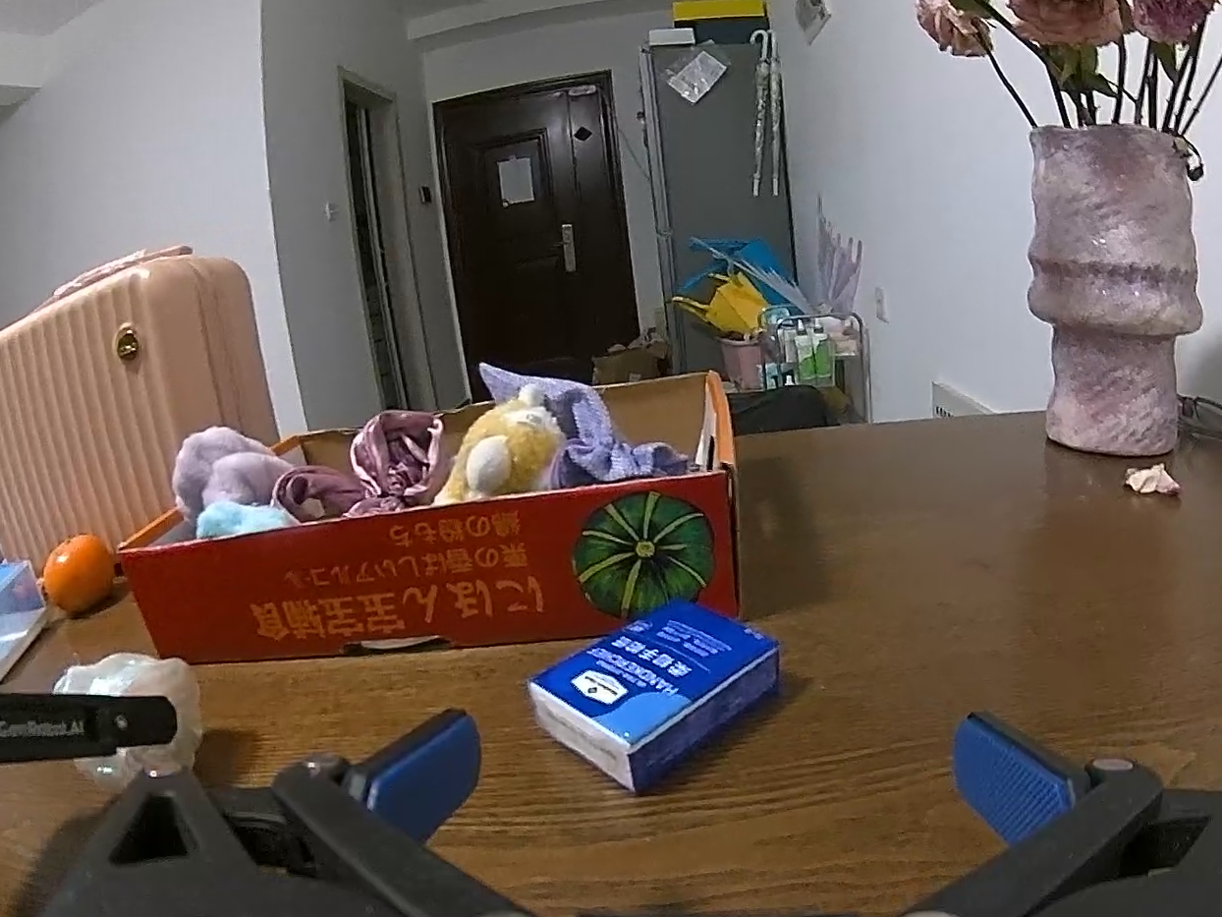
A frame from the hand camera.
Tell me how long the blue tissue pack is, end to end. 2.9 inches.
